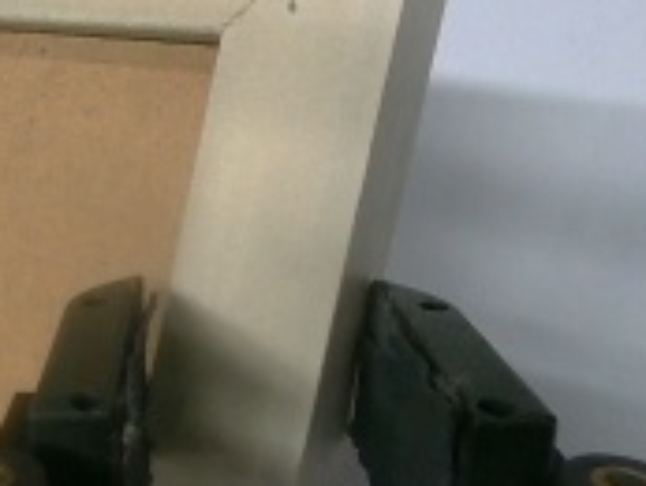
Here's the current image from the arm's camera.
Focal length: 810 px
Query: which is nearer, the backing board at column 1, row 185 or pixel column 494, row 110
Reply in plain English.
Result: That would be the backing board at column 1, row 185.
Query: Depth check: which is nearer the camera, pixel column 263, row 57 or pixel column 76, row 424? Reply in plain English.
Result: It looks like pixel column 76, row 424 is nearer.
Query: How far apart, point to point, are the backing board at column 1, row 185 and pixel column 69, row 91? Reply in plain English.
Result: 0.02m or so.
Query: How far from the camera would you say pixel column 446, row 226 is? Reply in plain English.
Result: I'd say 0.19m.
Query: Checking: how far is pixel column 218, row 114 from my camera right now? Reply in plain English.
Result: It's 0.09m away.
Query: Using depth, how far is pixel column 446, row 226 from pixel column 218, row 114? Reply in plain English.
Result: roughly 0.10m
